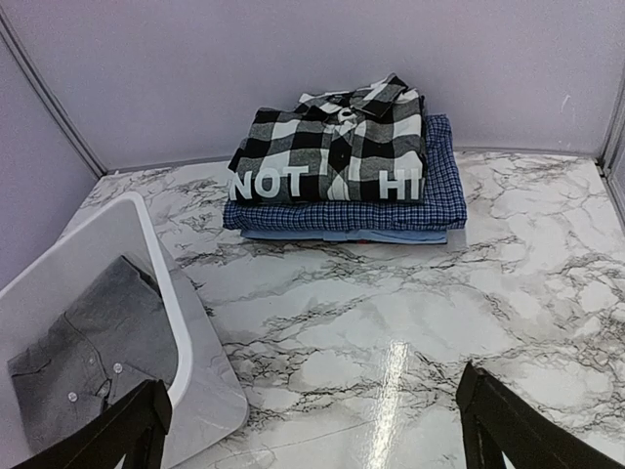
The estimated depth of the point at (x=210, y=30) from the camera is 46.4 cm.
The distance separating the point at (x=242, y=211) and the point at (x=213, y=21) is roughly 31.7 cm.
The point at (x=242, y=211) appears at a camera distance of 42.1 cm.
